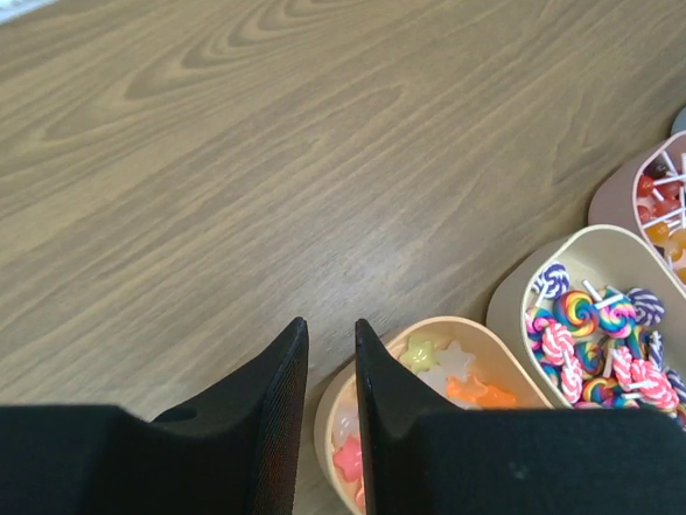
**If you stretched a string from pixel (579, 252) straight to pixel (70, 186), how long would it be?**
Approximately 281 millimeters.

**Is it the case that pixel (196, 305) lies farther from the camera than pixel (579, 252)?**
No.

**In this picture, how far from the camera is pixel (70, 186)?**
Looks like 228 millimeters.

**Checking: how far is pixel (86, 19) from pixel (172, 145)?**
Best guess: 84 millimeters.

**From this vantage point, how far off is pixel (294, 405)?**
110 millimeters from the camera.

